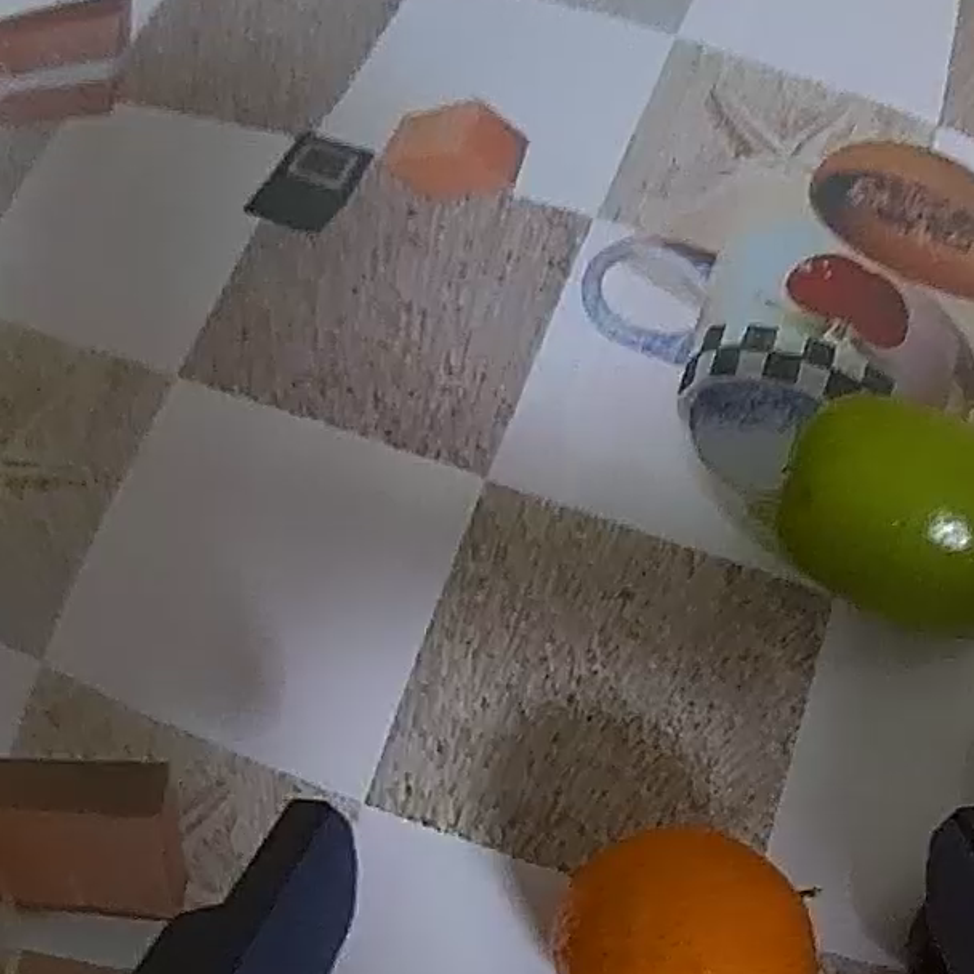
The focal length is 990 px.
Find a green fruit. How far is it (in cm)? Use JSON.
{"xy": [904, 511], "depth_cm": 15.1}
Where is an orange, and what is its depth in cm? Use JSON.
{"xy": [681, 937], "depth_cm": 12.3}
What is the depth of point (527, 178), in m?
0.20
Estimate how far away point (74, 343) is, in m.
0.18
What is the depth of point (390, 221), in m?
0.19
